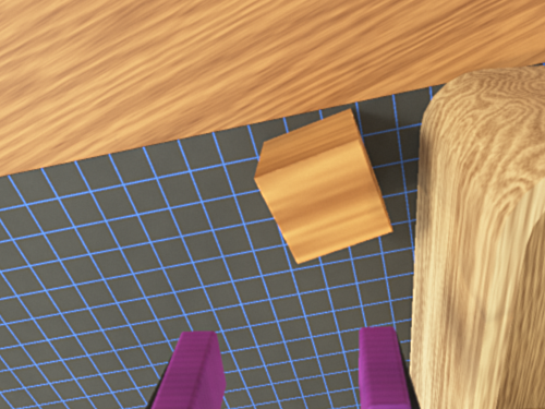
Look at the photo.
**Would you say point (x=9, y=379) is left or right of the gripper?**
left

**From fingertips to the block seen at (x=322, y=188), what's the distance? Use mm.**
64mm

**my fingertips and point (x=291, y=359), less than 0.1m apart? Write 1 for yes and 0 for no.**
0

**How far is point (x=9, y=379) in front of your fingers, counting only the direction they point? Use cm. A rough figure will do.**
10cm

